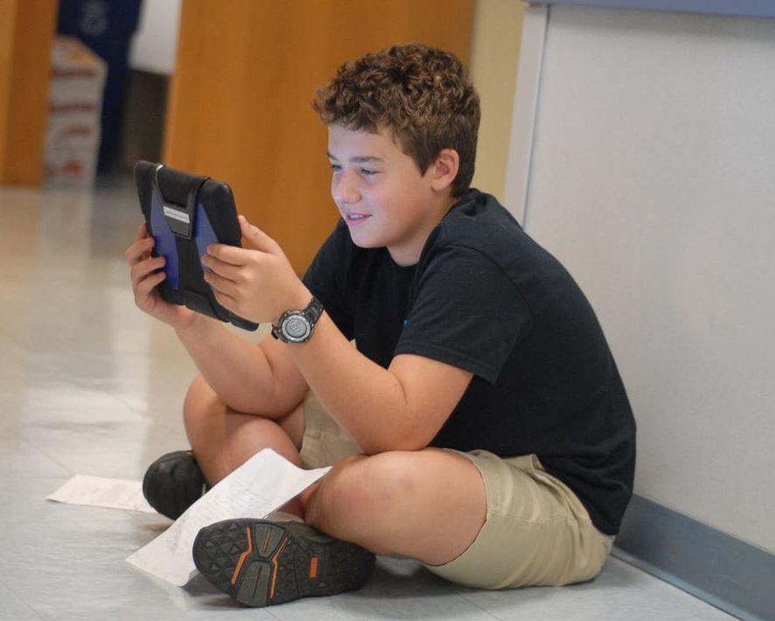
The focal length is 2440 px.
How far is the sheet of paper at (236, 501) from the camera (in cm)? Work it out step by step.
Endpoints: (127, 561), (329, 468)
True size ≈ 31.7 cm
Apparent size = sqrt((329 - 127)^2 + (561 - 468)^2) = 222 px
Distance = focal length * true size / apparent size = 2440 * 31.7 / 222 = 348.4 cm
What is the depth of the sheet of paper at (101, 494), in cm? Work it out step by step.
Endpoints: (46, 498), (155, 511)
True size ≈ 16.8 cm
Apparent size = sqrt((155 - 46)^2 + (511 - 498)^2) = 110 px
Distance = focal length * true size / apparent size = 2440 * 16.8 / 110 = 372.7 cm
